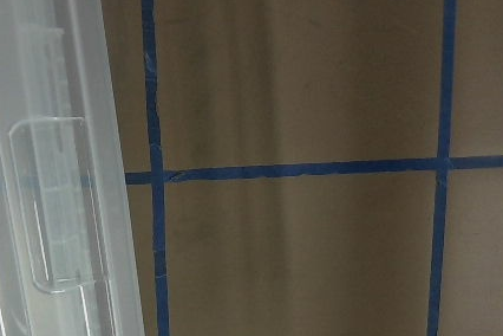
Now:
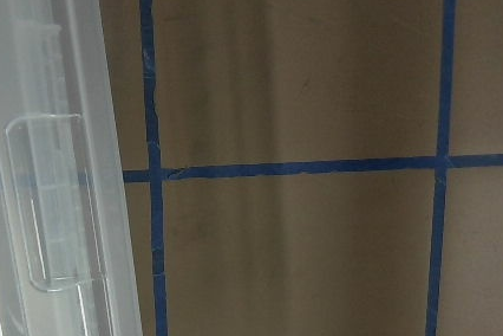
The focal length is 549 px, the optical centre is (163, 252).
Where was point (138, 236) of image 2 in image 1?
[140, 237]
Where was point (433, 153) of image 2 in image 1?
[434, 154]
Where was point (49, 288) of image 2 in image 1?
[51, 289]
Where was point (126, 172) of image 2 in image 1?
[129, 174]
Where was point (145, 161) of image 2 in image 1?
[147, 163]
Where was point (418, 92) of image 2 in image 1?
[419, 94]
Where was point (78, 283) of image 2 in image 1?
[81, 284]
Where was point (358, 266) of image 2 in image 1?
[359, 268]
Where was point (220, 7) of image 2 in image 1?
[221, 10]
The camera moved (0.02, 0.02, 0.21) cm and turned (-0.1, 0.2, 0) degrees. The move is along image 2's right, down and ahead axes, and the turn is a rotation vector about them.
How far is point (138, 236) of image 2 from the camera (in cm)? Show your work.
In image 1: (140, 237)
Lens distortion: small
Without the rotation = (140, 237) rotated by (0.1, -0.2, 0) degrees = (138, 236)
Shift in x = 138 - 138 = 0 px, too small to triangulate
Estimated depth ≈ 45.9 cm
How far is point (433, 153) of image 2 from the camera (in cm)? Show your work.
In image 1: (434, 154)
Lens distortion: small
Without the rotation = (434, 154) rotated by (0.1, -0.2, 0) degrees = (432, 153)
Shift in x = 432 - 433 = -1 px, too small to triangulate
Estimated depth ≈ 45.1 cm
